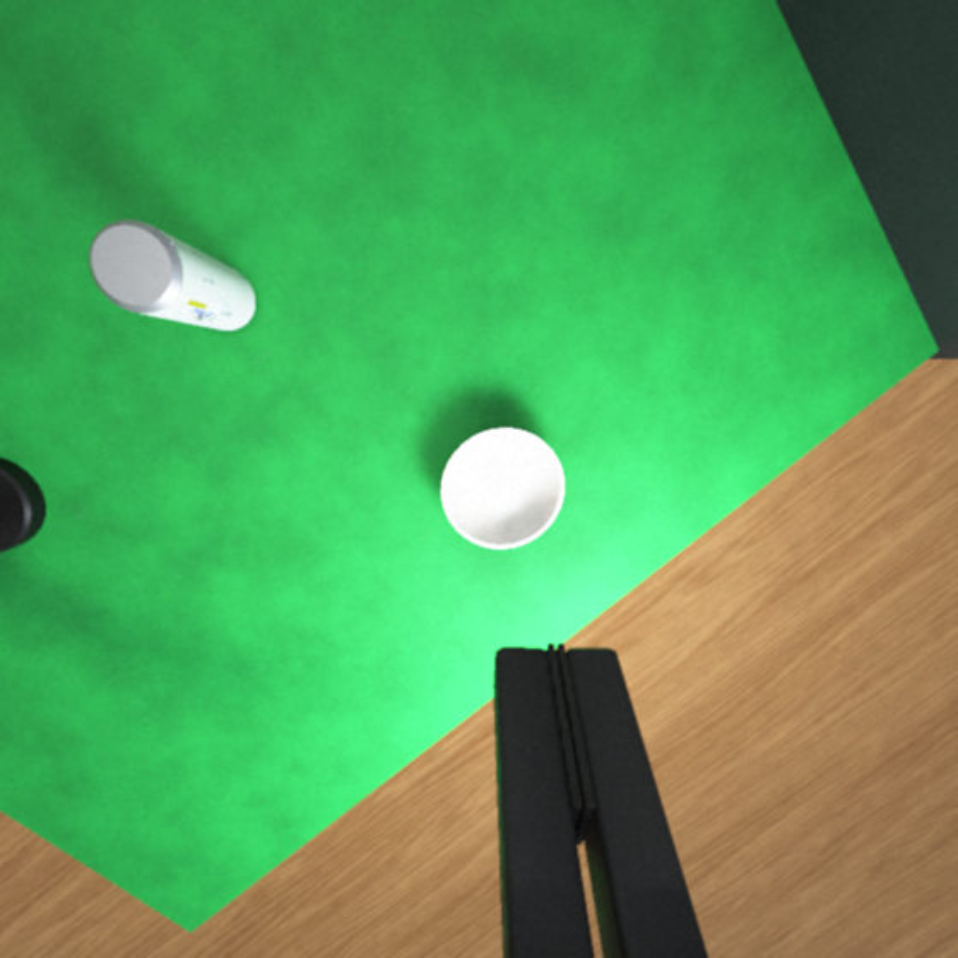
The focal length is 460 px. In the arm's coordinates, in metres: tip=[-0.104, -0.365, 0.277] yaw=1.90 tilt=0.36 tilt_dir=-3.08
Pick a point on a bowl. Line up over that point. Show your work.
Bowl: pixel (502, 488)
Where the gripper would land: (462, 454)
Gap right in the picture ≈ 0.042 m
Gap up in the picture ≈ -0.038 m
Picture right, in the arm's axes = (cos(yaw), sin(yaw)) = (cos(1.90), sin(1.90)) = (-0.323, 0.946)
Picture up, in the arm's axes = (-sin(yaw), cos(yaw)) = (-0.946, -0.323)
Move = gap right × picture right + gap up × picture up = 0.042 × (-0.323, 0.946) + (-0.038) × (-0.946, -0.323) = (0.022, 0.052) m
New position = tip + move = (-0.104, -0.365) + (0.022, 0.052) = (-0.082, -0.313) m
Distance to move = √(0.022² + 0.052²) = 0.056 m
Lined up before moving (within 0.02 m)? 0.056 ≥ 0.02, so no
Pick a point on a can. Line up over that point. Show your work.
Can: pixel (168, 277)
Where the gripper would land: (462, 454)
Gap right in the picture ≈ -0.190 m
Gap up in the picture ≈ 0.130 m
Picture right, in the arm's axes = (cos(yaw), sin(yaw)) = (cos(1.90), sin(1.90)) = (-0.323, 0.946)
Picture up, in the arm's axes = (-sin(yaw), cos(yaw)) = (-0.946, -0.323)
Move = gap right × picture right + gap up × picture up = -0.190 × (-0.323, 0.946) + 0.130 × (-0.946, -0.323) = (-0.062, -0.222) m
New position = tip + move = (-0.104, -0.365) + (-0.062, -0.222) = (-0.166, -0.587) m
Distance to move = √((-0.062)² + (-0.222)²) = 0.230 m
Lined up before moving (within 0.02 m)? 0.230 ≥ 0.02, so no
